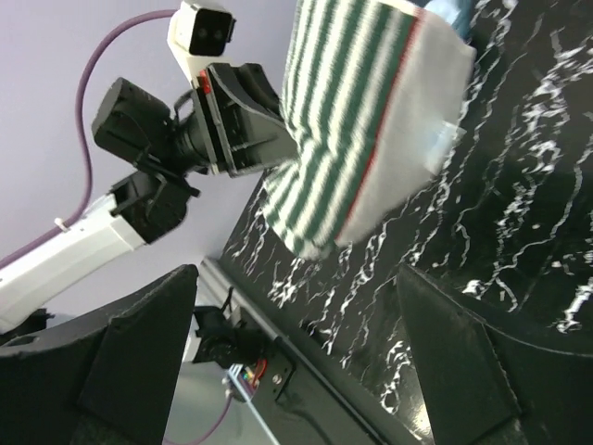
Q: distance camera the surface at 145,227
Reply in plain English.
A: The camera is separated from the surface at 145,227 by 39.9 centimetres.
Q: Which one is more in the foreground, the surface at 406,313 or the surface at 464,412? Reply in plain English.
A: Of the surface at 406,313 and the surface at 464,412, the camera is closer to the surface at 464,412.
Q: how far between the surface at 464,215 and the surface at 464,412
Reply in plain English.
A: distance from the surface at 464,215 to the surface at 464,412 is roughly 43.4 centimetres
Q: Could you estimate how far the surface at 184,312 is from the camera? Reply in plain English.
A: The camera's distance to the surface at 184,312 comes out to 13.4 centimetres.
